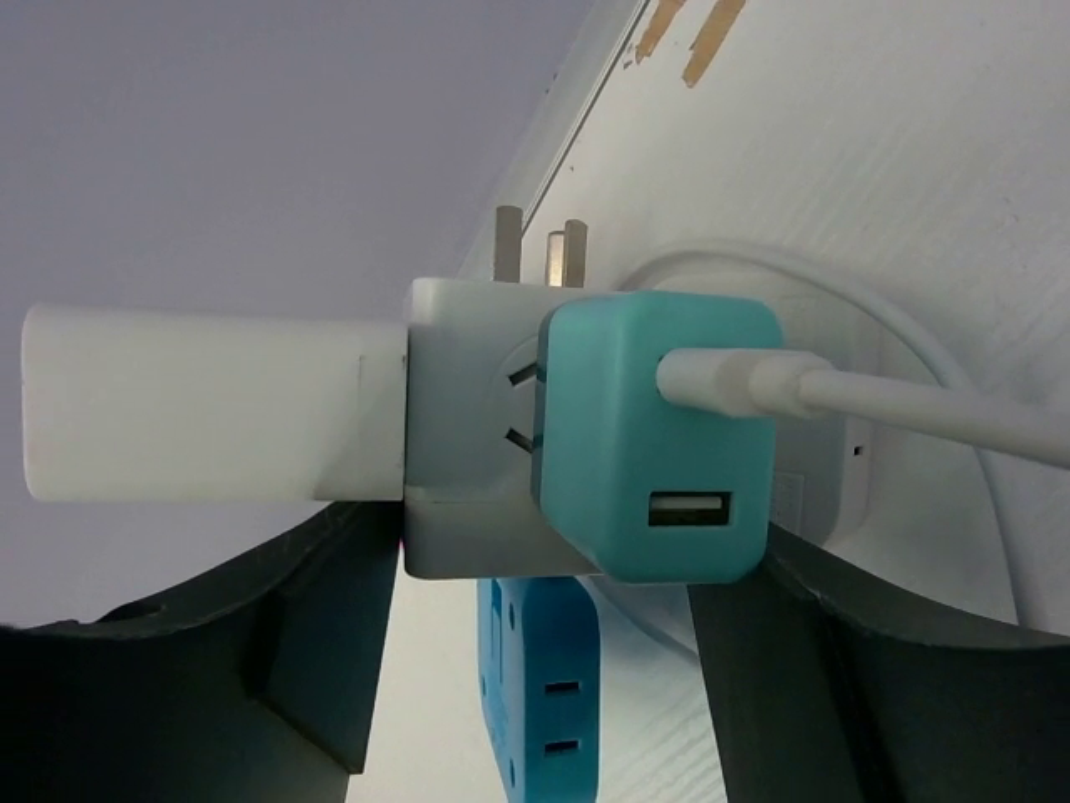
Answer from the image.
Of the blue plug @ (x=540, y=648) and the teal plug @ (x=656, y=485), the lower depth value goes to the teal plug.
